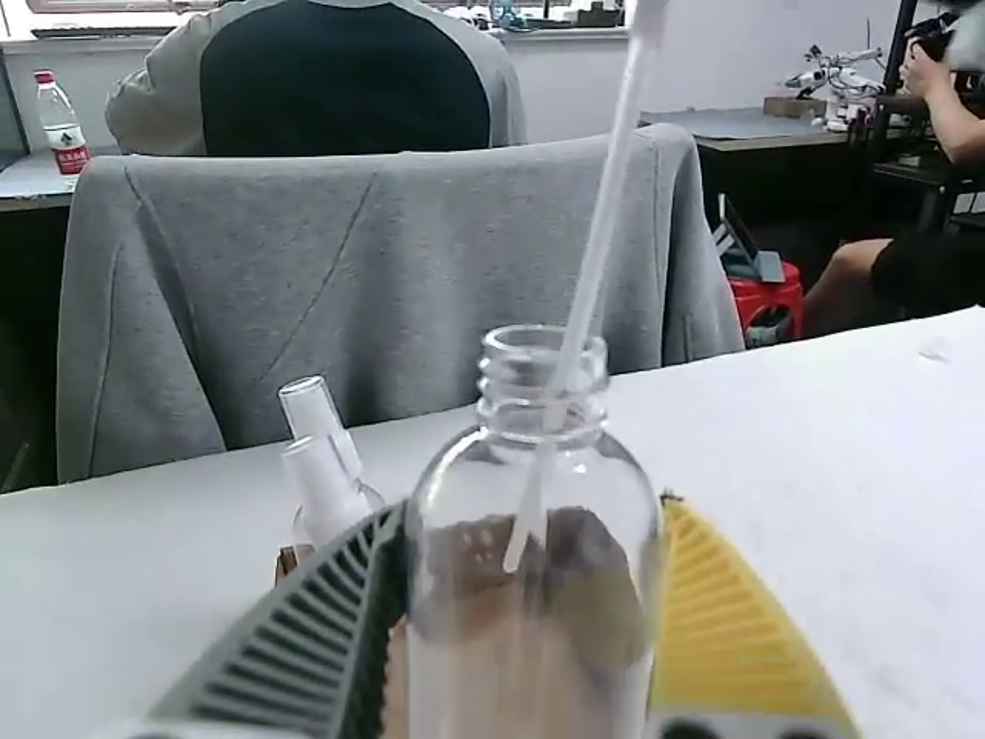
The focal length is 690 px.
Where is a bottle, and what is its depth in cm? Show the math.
Location: (534, 650)
Opposite edges: (407, 532), (659, 532)
Size in pixels = 659 - 407 = 252 px
Physical size ≈ 3.9 cm
Depth = focal length * physical size / size in pixels = 690 * 3.9 / 252 = 10.7 cm
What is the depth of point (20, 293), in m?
1.321
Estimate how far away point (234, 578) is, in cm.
39.1
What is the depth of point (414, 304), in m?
0.528
